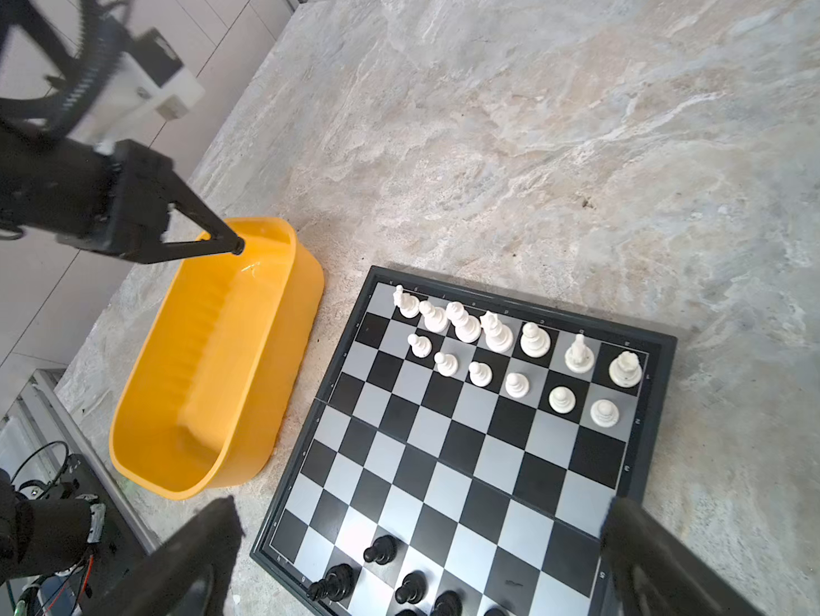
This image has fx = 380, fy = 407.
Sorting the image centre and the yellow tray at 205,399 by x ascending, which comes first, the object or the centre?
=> the object
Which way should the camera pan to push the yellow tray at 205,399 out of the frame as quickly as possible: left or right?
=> right
